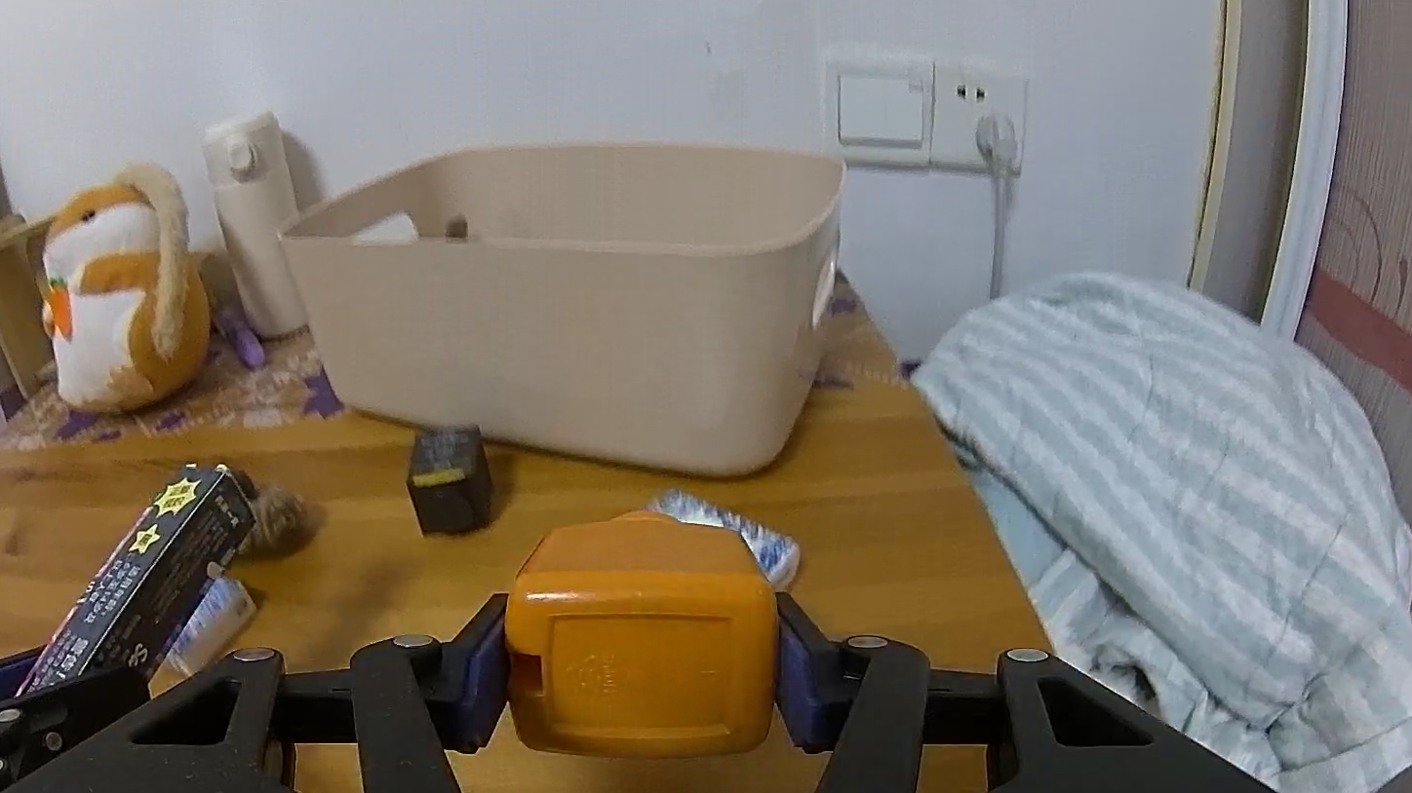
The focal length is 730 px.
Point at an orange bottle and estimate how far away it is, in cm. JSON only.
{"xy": [644, 619], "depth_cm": 11.3}
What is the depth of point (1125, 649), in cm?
28.4
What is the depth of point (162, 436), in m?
0.424
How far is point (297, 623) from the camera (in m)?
0.283
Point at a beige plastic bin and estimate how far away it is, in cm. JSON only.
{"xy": [627, 302], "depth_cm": 28.8}
